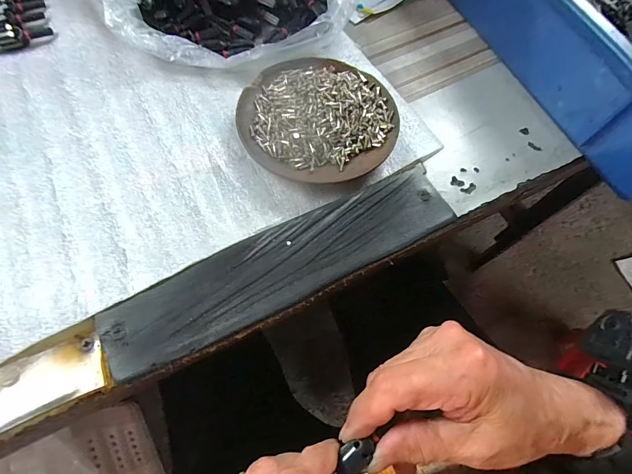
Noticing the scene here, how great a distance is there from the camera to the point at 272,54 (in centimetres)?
28.3

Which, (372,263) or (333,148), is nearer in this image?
(372,263)

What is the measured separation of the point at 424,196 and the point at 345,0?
0.170m

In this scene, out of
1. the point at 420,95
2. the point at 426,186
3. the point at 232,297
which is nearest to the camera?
the point at 232,297

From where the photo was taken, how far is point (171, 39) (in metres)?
0.270

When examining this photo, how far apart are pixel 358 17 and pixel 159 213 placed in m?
0.257

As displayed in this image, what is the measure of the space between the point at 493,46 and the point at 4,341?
42.3 centimetres

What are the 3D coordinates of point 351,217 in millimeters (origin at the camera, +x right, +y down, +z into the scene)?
(24, -13, 234)

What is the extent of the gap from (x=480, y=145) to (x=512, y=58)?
9.5 cm

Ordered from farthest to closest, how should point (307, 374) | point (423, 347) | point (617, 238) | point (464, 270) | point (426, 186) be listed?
point (617, 238) → point (464, 270) → point (307, 374) → point (426, 186) → point (423, 347)

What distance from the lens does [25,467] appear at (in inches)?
14.83

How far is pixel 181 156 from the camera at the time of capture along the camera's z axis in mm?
254

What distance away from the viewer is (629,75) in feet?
0.716

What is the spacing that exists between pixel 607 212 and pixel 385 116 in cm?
109.0

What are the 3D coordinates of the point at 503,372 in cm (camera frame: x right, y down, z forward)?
(8.6, 6.3, 16.3)

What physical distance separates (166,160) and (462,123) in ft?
0.765

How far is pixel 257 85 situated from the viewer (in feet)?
0.883

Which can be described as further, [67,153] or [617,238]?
[617,238]

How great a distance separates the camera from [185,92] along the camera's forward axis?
0.272 metres

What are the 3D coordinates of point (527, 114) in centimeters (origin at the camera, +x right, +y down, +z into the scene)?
(17.7, -10.3, 29.5)

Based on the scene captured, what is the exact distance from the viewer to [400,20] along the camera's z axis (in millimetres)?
336

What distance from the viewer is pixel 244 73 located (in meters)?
0.287

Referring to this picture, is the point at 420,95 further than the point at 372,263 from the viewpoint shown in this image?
Yes
